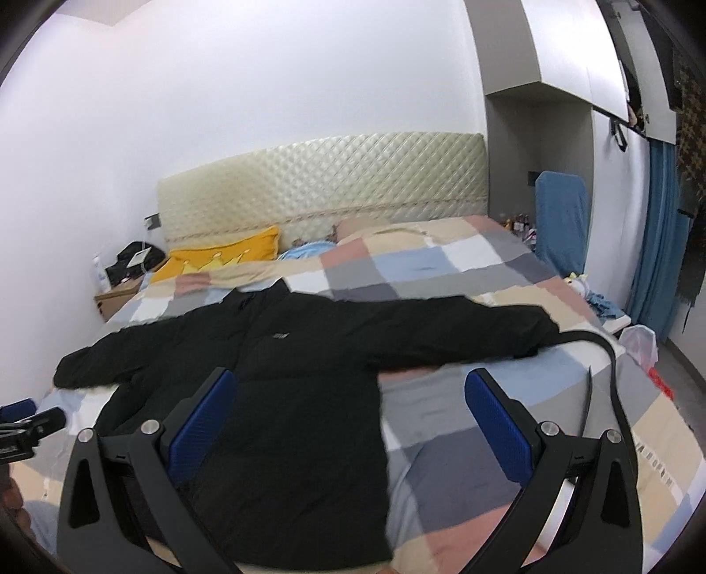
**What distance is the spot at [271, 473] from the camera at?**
0.299 metres.

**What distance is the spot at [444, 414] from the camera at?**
0.417 metres.

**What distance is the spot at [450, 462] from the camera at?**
0.334 metres.

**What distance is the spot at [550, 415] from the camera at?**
0.351 metres.

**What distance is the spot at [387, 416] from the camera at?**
0.430 metres.

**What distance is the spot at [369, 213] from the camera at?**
1.261 metres.

